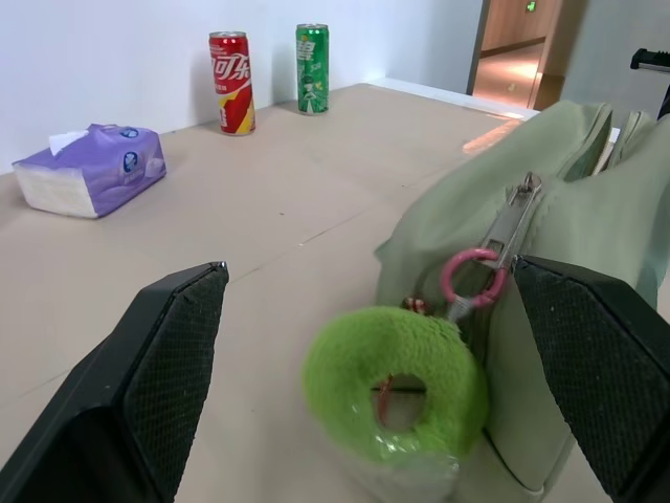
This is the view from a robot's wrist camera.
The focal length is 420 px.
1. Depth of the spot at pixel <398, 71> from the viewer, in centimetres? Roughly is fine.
100 cm
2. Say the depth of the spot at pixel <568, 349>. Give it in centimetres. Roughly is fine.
8 cm
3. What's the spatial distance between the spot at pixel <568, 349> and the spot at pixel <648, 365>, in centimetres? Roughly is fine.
2 cm
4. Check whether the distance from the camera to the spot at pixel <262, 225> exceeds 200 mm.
yes
